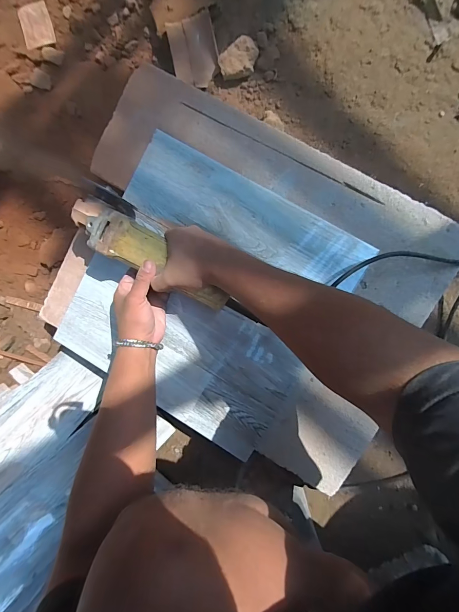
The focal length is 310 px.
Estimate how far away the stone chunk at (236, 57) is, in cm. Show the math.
Endpoints: (239, 36), (239, 79)
True size ~ 7.5 cm
Size in the image = 79 - 36 = 43 px
Distance from the camera = focal length * true size / size in the image = 310 * 7.5 / 43 = 54.1 cm
